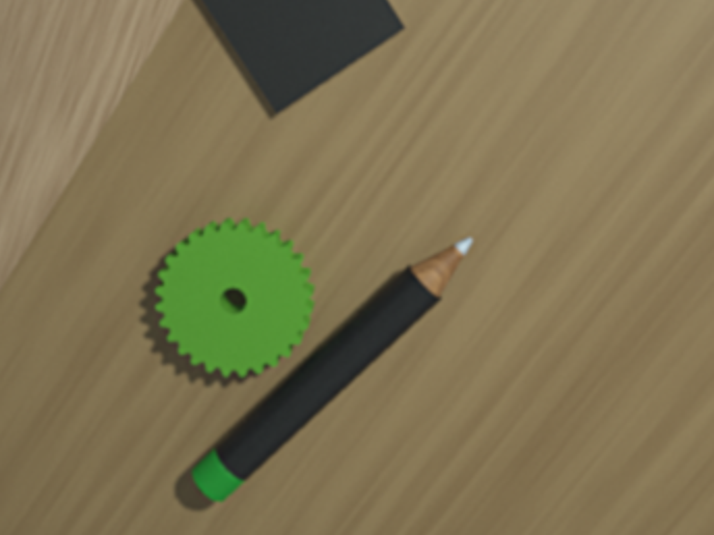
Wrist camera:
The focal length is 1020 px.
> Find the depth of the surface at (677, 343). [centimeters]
approx. 36.3 cm
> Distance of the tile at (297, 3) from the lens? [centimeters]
approx. 34.1 cm
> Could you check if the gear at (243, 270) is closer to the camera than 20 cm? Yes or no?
no
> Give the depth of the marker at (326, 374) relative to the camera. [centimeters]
approx. 35.2 cm
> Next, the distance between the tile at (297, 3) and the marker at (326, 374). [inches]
approx. 4.9 in
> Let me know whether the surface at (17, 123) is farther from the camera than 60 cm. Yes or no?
no
